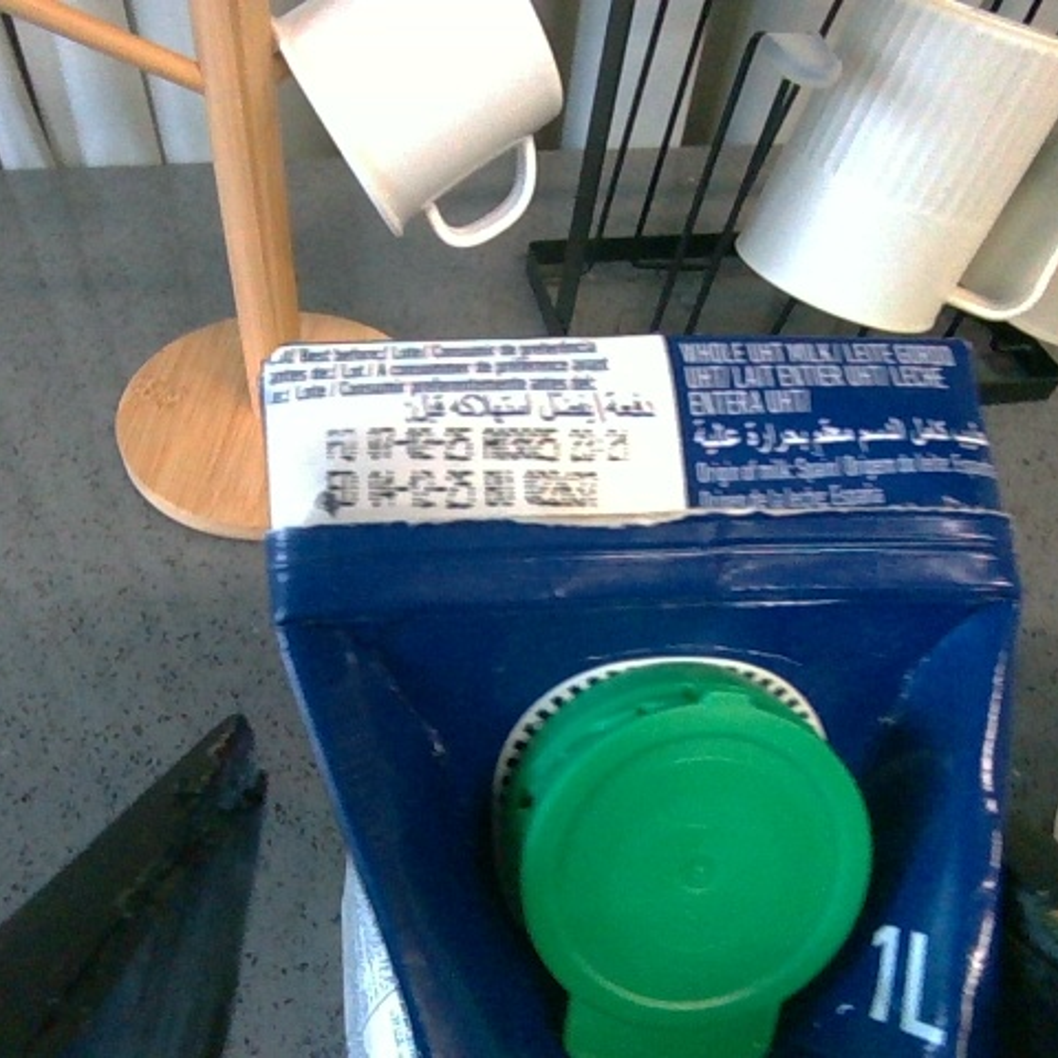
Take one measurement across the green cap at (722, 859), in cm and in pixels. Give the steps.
True size ≈ 3.0 cm
Edges: (497, 859), (871, 859)
Size in the image = 871 − 497 = 374 px
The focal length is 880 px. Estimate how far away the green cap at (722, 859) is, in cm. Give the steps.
Depth = focal length × true size / size in the image = 880 × 3.0 / 374 = 7.1 cm
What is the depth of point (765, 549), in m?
0.072
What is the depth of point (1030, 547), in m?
0.349
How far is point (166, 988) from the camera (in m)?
0.074
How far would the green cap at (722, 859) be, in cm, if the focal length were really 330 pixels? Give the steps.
Depth = focal length × true size / size in the image = 330 × 3.0 / 374 = 2.6 cm
